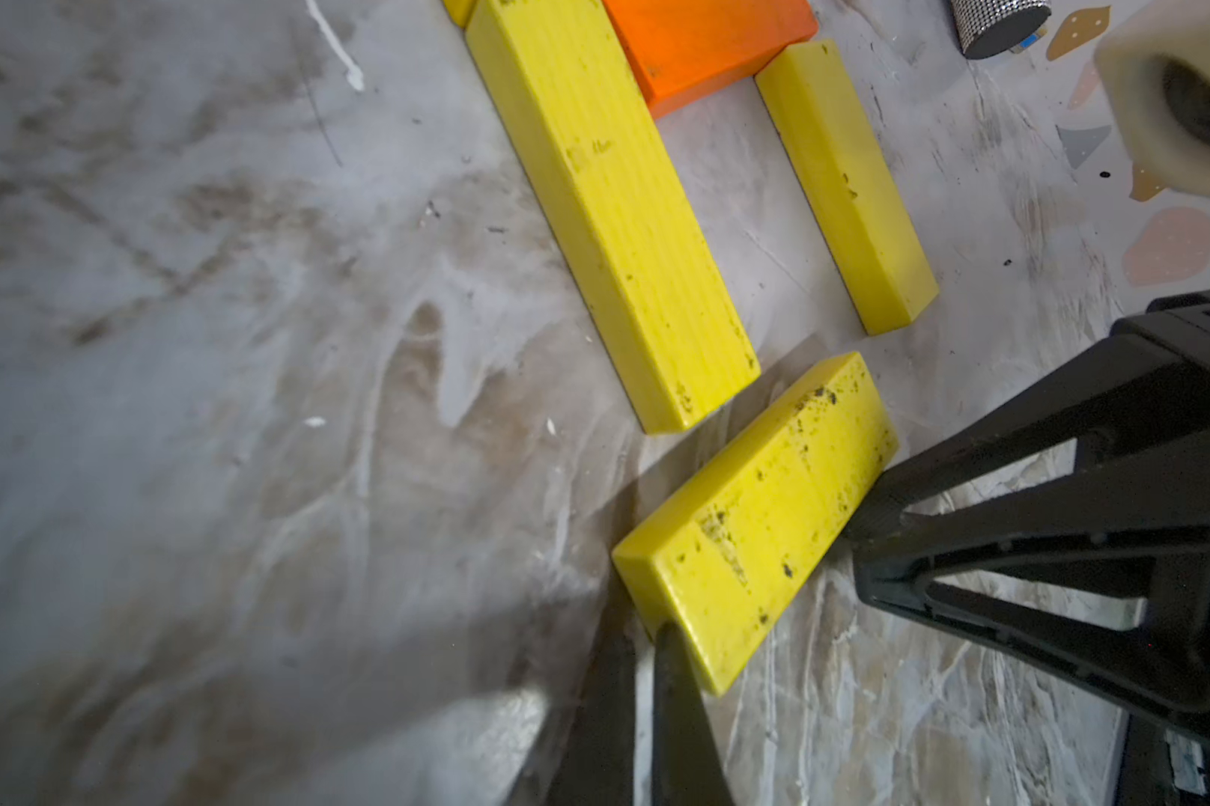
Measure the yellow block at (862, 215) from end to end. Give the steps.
Physical span ≈ 8.7 cm
Opposite edges: (788, 46), (909, 322)
Span in pixels = √((909 - 788)² + (322 - 46)²) = 301 px
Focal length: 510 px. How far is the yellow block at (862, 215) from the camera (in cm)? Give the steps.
Distance from the camera = focal length × physical span / span in pixels = 510 × 8.7 / 301 = 14.7 cm
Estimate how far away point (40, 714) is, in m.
0.057
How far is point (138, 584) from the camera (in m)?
0.064
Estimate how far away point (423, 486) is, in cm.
8.5
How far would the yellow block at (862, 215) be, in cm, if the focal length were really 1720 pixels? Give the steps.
Distance from the camera = focal length × physical span / span in pixels = 1720 × 8.7 / 301 = 49.7 cm
